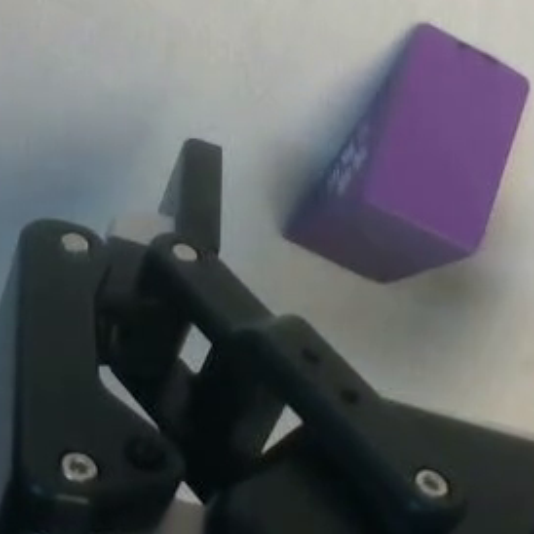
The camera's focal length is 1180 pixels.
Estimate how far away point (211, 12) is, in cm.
24.6
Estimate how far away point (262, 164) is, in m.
0.27
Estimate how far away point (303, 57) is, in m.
0.25
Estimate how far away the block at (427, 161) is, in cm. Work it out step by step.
Physical span ~ 5.6 cm
Edges: (357, 271), (494, 58)
Apparent span = sqrt((494 - 357)**2 + (271 - 58)**2) = 253 px
Distance = focal length * physical span / apparent span = 1180 * 5.6 / 253 = 26.1 cm
